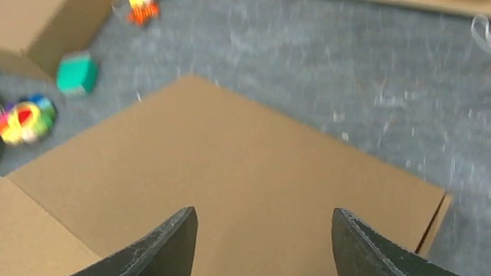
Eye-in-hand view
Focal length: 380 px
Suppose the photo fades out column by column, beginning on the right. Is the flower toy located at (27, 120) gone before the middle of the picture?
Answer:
no
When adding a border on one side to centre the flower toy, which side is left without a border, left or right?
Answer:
right
